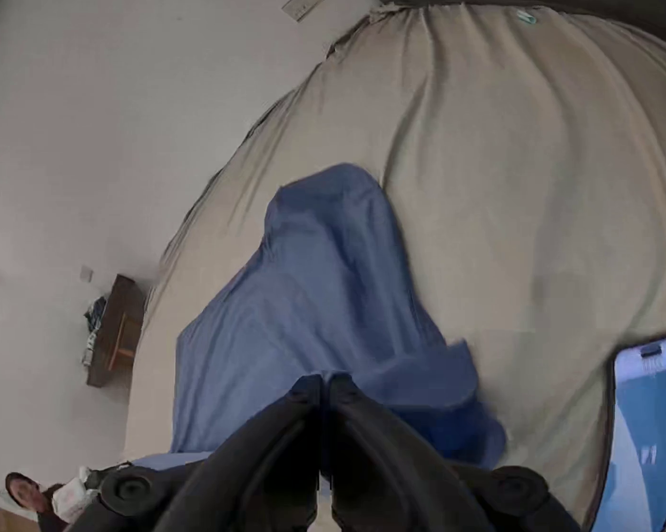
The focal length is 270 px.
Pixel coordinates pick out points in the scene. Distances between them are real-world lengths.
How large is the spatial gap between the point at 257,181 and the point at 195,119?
2.252 ft

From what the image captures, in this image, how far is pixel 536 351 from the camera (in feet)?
0.554

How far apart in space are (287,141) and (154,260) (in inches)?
55.62

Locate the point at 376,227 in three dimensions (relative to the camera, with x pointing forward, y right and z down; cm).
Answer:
(32.5, 5.3, -4.7)

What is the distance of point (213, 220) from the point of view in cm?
91.3

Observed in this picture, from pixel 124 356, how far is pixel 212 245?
1300 millimetres

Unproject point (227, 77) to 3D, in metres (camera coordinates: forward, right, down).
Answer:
(0.946, -0.456, -0.839)

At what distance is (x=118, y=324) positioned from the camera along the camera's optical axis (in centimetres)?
137.6

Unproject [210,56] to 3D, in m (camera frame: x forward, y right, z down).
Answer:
(0.854, -0.515, -0.908)

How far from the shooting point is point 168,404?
586 mm

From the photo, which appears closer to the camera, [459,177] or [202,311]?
[459,177]

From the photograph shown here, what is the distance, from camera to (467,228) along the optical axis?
0.830 feet

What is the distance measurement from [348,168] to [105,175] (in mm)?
1461

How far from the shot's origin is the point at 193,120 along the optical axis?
3.433ft

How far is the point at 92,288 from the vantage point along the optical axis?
1575mm

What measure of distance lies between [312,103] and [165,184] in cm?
97.6

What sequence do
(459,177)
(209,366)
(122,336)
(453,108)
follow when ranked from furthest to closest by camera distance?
1. (122,336)
2. (209,366)
3. (453,108)
4. (459,177)

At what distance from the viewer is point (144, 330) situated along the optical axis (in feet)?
3.761

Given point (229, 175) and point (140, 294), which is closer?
point (229, 175)

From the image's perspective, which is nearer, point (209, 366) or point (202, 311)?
point (209, 366)

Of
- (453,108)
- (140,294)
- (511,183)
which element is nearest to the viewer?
(511,183)

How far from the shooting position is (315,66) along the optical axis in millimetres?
1000

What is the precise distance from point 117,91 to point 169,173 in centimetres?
52.9
